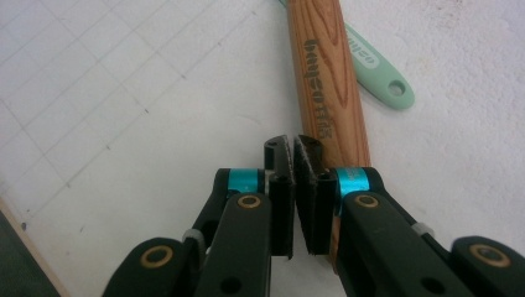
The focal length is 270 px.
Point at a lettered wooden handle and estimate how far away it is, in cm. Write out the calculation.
Location: (325, 76)
Edges: (297, 88), (356, 78)
Size in pixels = √((356 − 297)² + (88 − 78)²) = 60 px
Real size ≈ 2.3 cm
Distance from the camera = focal length × real size ÷ size in pixels = 270 × 2.3 ÷ 60 = 10.3 cm
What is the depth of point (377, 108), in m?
0.117
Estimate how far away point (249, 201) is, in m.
0.071
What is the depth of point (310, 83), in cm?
10.4
